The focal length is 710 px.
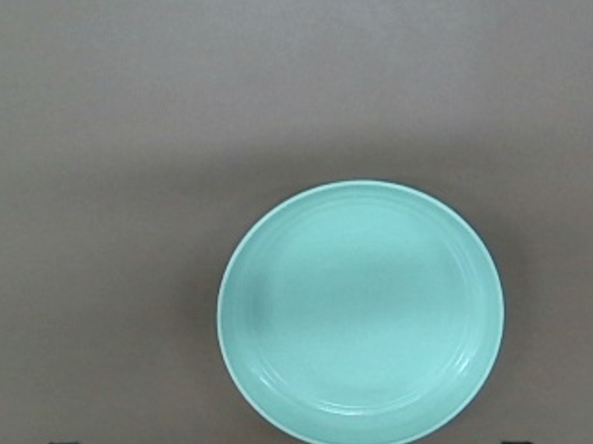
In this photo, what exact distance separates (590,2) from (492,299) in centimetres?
21.3

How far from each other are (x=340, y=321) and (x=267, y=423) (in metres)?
0.10

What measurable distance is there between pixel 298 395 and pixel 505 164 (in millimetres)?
223

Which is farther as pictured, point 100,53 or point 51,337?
point 51,337

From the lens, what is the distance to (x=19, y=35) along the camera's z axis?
0.47 m

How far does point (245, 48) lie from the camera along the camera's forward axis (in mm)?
471

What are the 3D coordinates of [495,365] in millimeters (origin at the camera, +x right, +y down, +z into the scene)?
(148, 106, 517)

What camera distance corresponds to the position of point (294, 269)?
49.9 cm

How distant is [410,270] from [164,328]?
183mm

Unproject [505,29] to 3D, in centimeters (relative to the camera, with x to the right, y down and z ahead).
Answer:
(14.1, -13.0, 46.2)

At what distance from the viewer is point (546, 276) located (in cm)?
50.0

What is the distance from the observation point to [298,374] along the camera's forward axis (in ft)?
1.69

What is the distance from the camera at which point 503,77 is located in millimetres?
469

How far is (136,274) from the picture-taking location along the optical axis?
0.51 metres

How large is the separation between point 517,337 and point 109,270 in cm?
30.0

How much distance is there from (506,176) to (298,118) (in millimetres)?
151

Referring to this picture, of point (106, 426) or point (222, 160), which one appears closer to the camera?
point (222, 160)

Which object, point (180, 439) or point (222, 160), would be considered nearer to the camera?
point (222, 160)

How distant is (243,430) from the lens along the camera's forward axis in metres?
0.54

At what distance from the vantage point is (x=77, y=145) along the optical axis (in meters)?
0.49

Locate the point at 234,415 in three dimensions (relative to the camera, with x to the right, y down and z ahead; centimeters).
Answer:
(-4.5, 14.4, 53.3)
